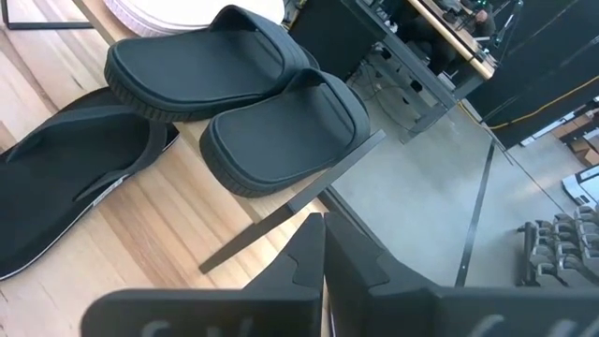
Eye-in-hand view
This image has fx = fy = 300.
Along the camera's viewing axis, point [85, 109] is 34.7cm out.
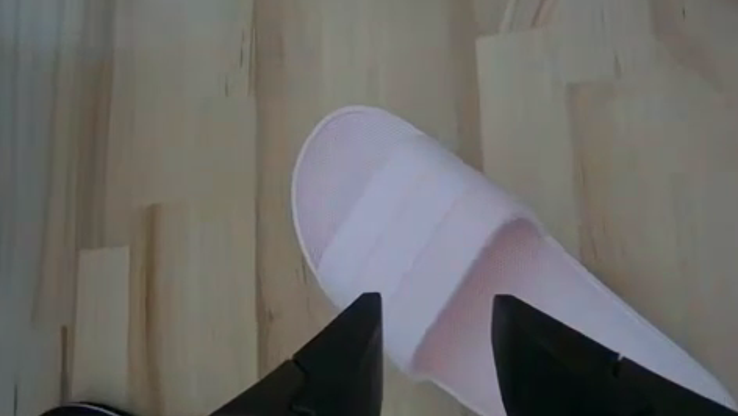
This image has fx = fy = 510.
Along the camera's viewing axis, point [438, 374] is 23.0cm out.
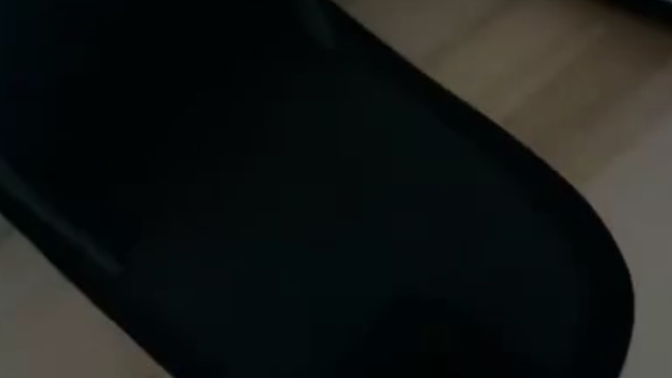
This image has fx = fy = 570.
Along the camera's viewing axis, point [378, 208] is 13.0cm out.
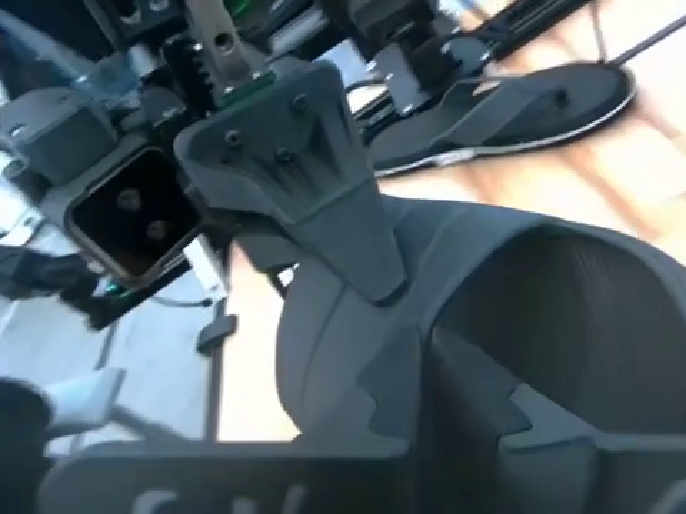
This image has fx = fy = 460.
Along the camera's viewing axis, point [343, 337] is 13.9cm out.
